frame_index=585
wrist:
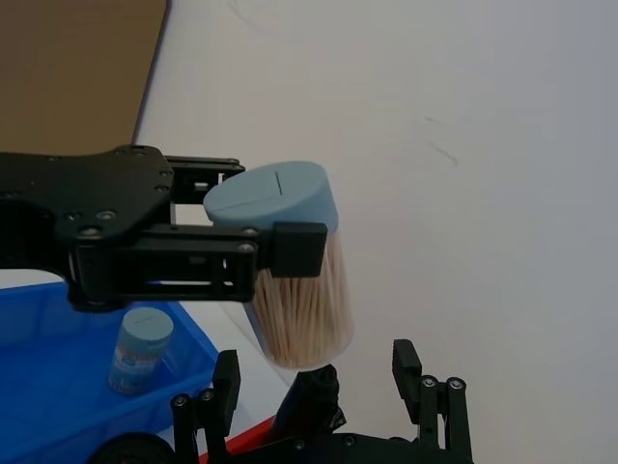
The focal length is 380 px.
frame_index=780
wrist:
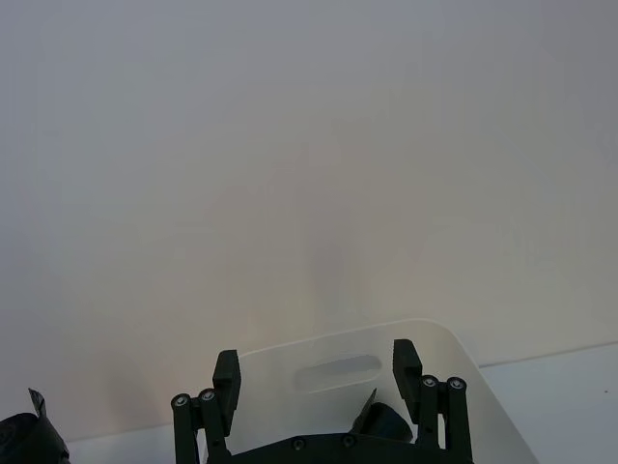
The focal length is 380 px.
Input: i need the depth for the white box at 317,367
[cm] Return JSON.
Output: {"result_cm": 33.1}
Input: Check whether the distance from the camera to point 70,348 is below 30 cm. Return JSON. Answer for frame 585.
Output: {"result": false}
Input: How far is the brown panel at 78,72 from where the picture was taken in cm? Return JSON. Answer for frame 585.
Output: {"result_cm": 63.6}
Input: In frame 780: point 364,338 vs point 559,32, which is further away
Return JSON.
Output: {"result": "point 364,338"}
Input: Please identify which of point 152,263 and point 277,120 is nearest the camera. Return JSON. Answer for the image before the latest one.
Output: {"result": "point 152,263"}
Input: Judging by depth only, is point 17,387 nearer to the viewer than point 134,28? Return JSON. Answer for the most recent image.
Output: {"result": false}
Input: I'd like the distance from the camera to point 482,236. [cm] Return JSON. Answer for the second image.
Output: {"result_cm": 31.9}
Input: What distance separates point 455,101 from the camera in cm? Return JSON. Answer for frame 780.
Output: {"result_cm": 26.5}
